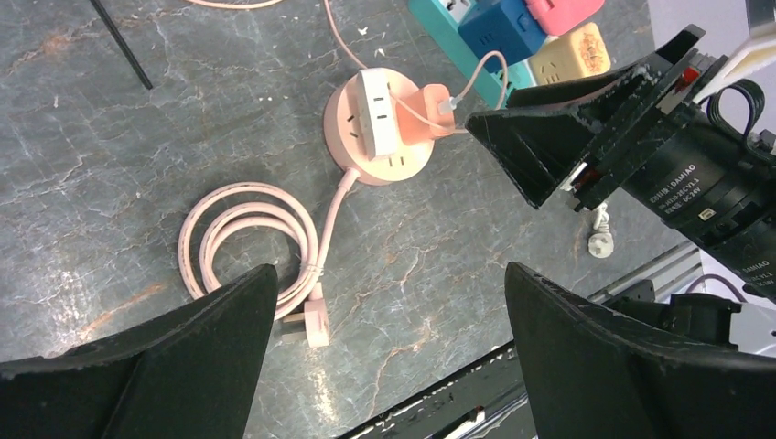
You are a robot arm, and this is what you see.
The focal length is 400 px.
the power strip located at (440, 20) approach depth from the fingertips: 0.324 meters
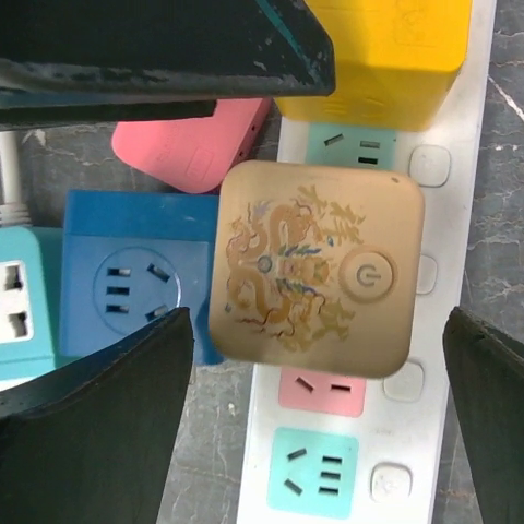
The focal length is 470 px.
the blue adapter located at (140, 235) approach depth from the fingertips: 0.027 meters
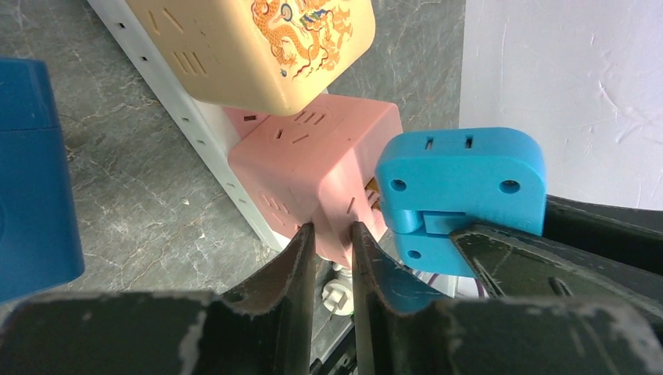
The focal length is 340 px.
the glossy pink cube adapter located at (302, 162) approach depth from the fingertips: 0.016 meters
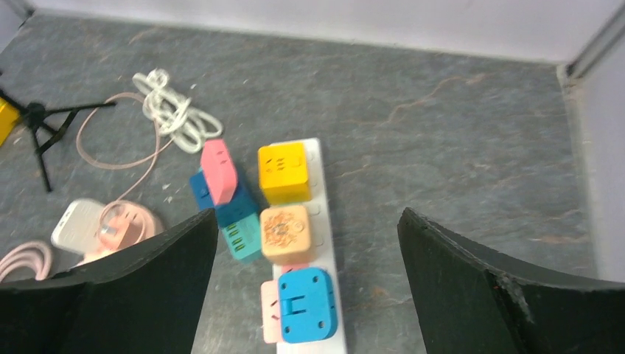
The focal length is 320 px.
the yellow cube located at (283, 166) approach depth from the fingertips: 0.178 meters
